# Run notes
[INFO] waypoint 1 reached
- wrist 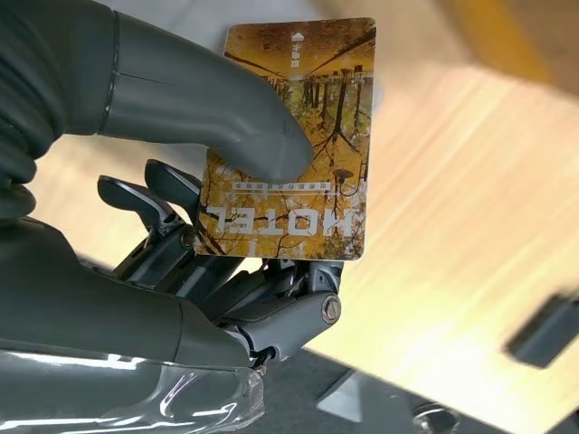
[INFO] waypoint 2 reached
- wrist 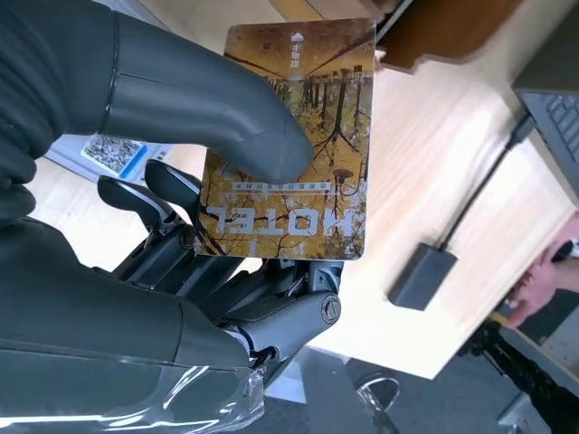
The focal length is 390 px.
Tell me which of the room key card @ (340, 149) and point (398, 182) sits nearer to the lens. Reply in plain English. The room key card @ (340, 149) is nearer.
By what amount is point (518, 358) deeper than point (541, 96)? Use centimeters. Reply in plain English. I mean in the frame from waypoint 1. Point (518, 358) is farther by 11.0 centimeters.
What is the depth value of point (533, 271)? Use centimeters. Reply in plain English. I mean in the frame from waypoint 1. Point (533, 271) sits about 30.8 centimeters away.
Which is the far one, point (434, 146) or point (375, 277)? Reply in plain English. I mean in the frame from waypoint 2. Point (375, 277), by depth.
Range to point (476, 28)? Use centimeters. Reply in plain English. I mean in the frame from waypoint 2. Estimated at 13.3 centimeters.
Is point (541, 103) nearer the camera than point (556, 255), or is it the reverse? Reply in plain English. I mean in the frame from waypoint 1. Should be point (541, 103).
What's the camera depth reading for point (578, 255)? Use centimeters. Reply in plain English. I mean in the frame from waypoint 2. Estimated at 78.5 centimeters.
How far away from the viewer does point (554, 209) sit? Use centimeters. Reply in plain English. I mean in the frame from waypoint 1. Looks like 27.9 centimeters.
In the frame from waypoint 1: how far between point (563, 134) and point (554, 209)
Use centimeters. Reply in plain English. Estimated: 6.1 centimeters.
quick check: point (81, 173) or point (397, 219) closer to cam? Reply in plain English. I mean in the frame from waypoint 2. Looks like point (81, 173).
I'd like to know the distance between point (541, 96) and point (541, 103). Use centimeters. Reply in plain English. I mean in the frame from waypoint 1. I'd say 0.4 centimeters.
